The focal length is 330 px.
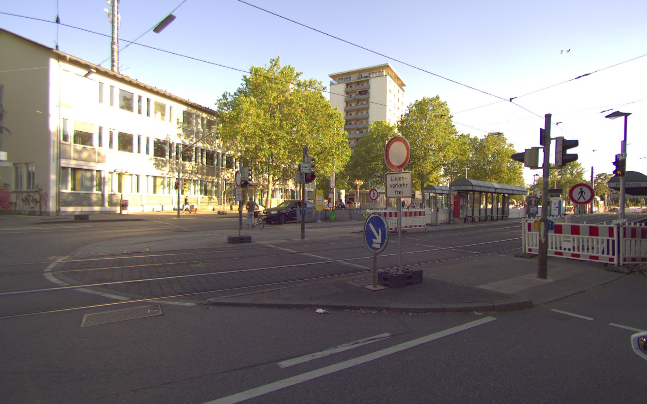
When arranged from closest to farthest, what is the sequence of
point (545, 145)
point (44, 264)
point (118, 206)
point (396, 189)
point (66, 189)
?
point (396, 189) → point (545, 145) → point (44, 264) → point (66, 189) → point (118, 206)

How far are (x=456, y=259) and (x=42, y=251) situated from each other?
457 inches

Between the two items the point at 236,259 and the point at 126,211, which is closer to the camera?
the point at 236,259

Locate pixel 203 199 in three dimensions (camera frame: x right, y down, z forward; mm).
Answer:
(-15270, -615, 41193)

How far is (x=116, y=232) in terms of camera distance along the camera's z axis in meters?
14.4

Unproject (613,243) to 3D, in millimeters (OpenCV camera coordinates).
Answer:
(8095, 1055, 9343)

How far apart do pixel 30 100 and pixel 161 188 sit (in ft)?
41.9

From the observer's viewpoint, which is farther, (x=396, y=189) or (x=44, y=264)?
(x=44, y=264)

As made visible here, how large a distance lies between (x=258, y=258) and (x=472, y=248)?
7.15 meters

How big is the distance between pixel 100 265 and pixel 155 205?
1155 inches

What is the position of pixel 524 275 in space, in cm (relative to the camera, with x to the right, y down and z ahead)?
(409, 140, 683)

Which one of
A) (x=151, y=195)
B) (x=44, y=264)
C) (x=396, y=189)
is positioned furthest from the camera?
(x=151, y=195)

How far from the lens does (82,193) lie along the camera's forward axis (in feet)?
91.7

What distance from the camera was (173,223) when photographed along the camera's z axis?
63.7ft

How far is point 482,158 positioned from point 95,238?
262 feet

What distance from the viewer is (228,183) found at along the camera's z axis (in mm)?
45834

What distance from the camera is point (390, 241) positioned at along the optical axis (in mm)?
12876

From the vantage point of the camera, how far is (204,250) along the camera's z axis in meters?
9.94

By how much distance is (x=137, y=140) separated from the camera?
1279 inches

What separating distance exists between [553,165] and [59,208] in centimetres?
3214

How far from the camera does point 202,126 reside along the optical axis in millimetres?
40609

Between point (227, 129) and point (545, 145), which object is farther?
point (227, 129)

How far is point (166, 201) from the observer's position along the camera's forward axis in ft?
118
